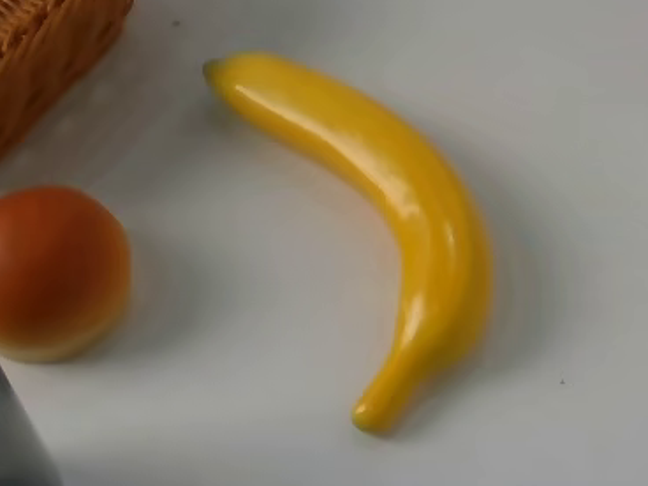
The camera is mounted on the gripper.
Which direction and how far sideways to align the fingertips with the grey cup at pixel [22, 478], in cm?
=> left by 10.7
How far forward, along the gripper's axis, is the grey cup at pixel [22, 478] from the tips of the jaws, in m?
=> 0.161
